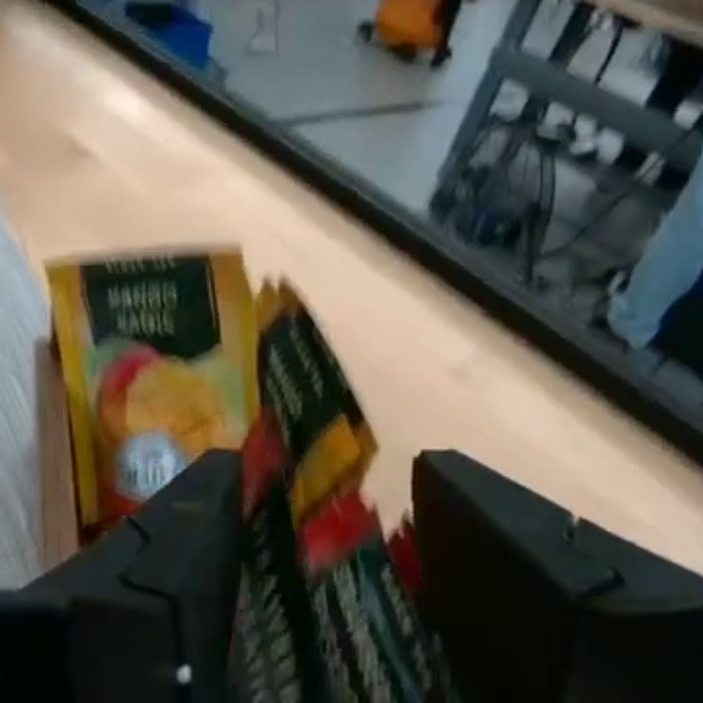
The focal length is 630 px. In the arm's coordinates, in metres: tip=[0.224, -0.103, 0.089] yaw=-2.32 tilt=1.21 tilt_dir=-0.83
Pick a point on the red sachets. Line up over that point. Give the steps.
Red sachets: at (321, 528)
Where the gripper would land: (294, 540)
Offset right in the image ≈ 0.006 m
Offset up in the image ≈ 0.004 m
Image right, in the arm's axes = (cos(yaw), sin(yaw)) = (cos(-2.32), sin(-2.32)) = (-0.681, -0.732)
Image up, in the arm's axes = (-sin(yaw), cos(yaw)) = (0.732, -0.681)
Move = offset right * image right + offset up * image up = 0.006 * (-0.681, -0.732) + 0.004 * (0.732, -0.681) = (-0.001, -0.007) m
Target = tip + move = (0.224, -0.103) + (-0.001, -0.007) = (0.223, -0.110) m
Length of the move = sqrt((-0.001)^2 + (-0.007)^2) = 0.007 m
Lined up already (within 0.02 m)? 0.007 < 0.02, so yes
